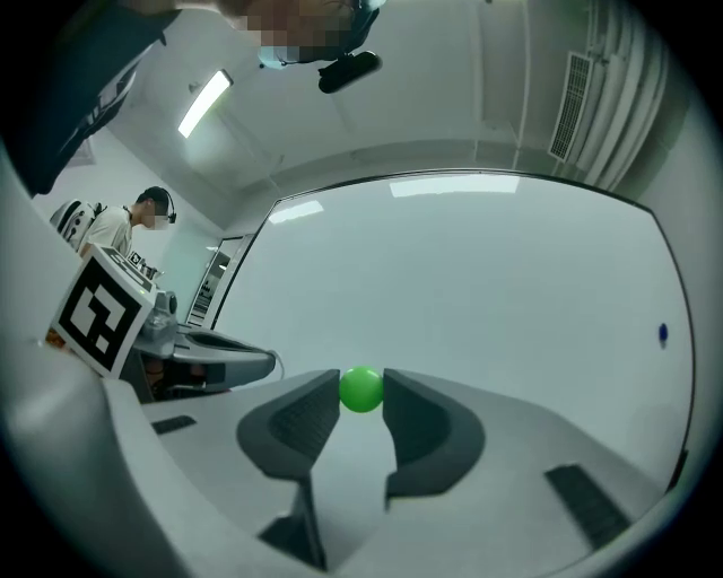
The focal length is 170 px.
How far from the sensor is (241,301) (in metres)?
0.374

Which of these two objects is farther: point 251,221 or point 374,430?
point 251,221

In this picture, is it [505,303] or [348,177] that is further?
[348,177]

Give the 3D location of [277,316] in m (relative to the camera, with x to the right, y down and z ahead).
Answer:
(-0.164, 0.061, 0.307)

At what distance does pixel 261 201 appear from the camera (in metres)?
2.624

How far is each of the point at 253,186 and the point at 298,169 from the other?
109.5 centimetres

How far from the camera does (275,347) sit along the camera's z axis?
28.0 centimetres

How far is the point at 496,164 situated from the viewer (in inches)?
54.14

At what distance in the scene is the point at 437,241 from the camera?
0.832 ft

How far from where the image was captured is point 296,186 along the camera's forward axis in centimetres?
235.5

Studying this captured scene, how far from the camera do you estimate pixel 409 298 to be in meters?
0.230

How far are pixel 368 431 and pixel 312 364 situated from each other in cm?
12.4

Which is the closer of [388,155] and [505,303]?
[505,303]

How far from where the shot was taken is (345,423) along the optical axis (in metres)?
0.188

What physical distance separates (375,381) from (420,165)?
2.227m

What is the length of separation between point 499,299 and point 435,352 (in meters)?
0.108

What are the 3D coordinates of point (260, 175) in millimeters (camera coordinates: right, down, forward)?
(-1662, -1794, 2264)
